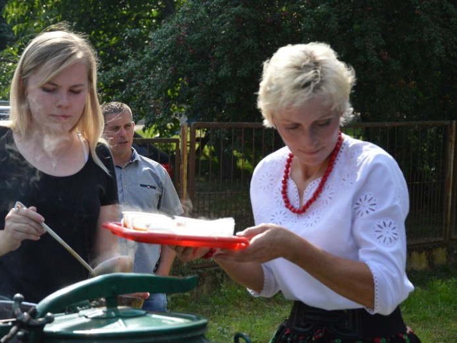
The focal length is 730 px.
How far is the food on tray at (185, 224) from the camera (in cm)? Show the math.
Endpoints: (121, 221), (234, 228)
Real size ≈ 30.2 cm
Size in pixels = √((234 − 121)² + (228 − 221)²) = 113 px
Distance from the camera = focal length × real size / size in pixels = 730 × 30.2 / 113 = 195.1 cm
